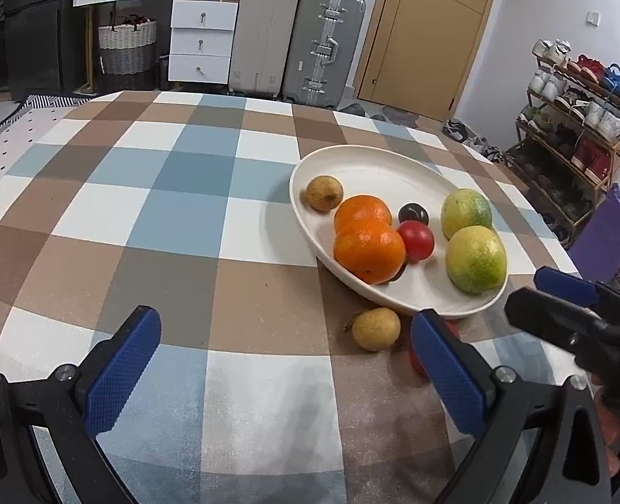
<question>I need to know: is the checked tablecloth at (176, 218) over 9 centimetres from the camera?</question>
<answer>Yes.</answer>
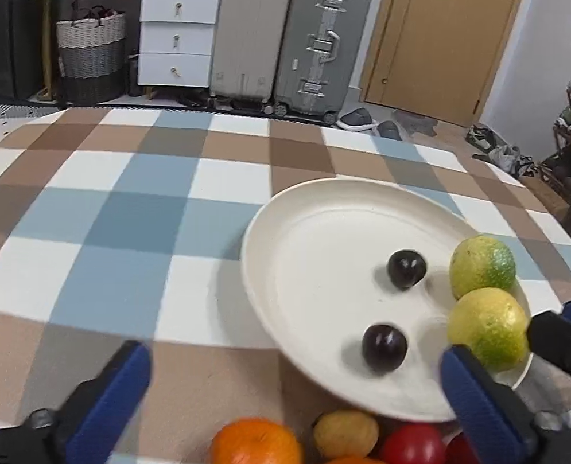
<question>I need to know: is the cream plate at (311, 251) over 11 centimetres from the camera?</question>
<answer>Yes.</answer>
